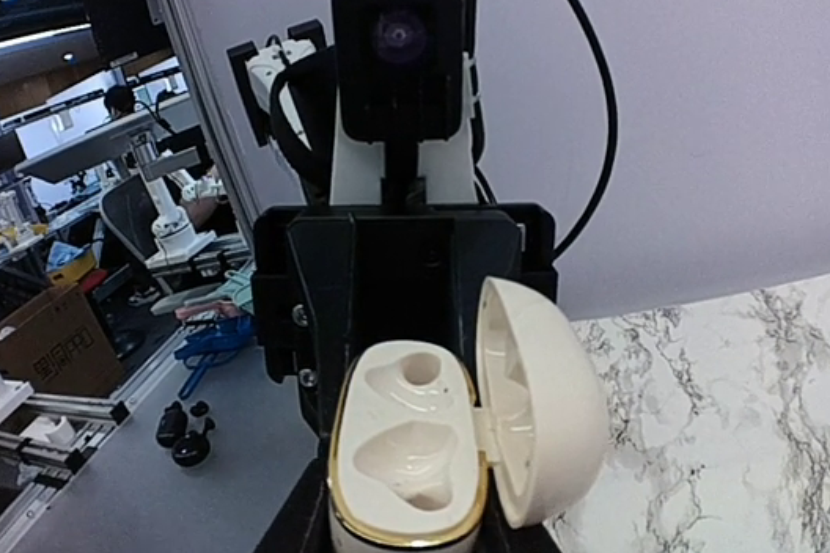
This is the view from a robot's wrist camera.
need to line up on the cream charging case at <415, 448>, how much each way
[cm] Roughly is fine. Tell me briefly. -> Correction is 0 cm to the right and 2 cm up.
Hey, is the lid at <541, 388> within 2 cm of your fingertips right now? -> no
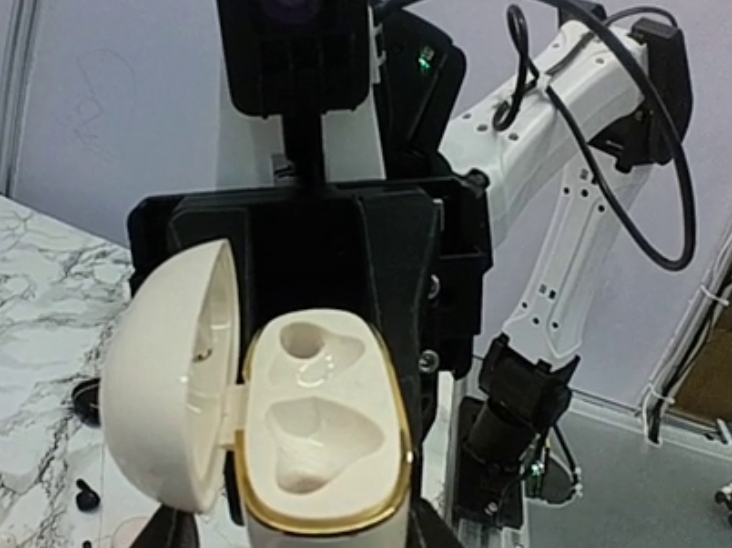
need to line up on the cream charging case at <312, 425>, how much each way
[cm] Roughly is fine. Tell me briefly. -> Correction is 0 cm to the right and 3 cm up.
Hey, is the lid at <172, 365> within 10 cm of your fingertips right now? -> yes
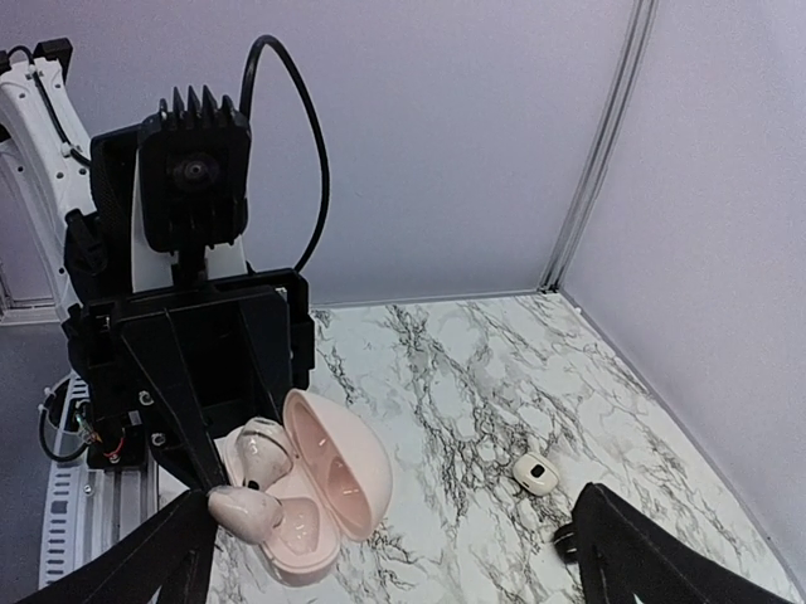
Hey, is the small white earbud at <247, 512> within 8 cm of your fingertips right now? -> yes
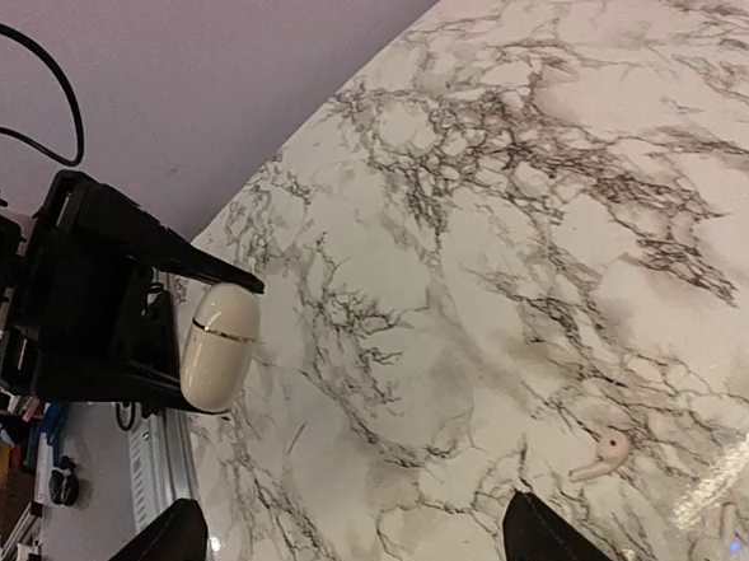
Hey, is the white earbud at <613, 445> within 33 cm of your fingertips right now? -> yes
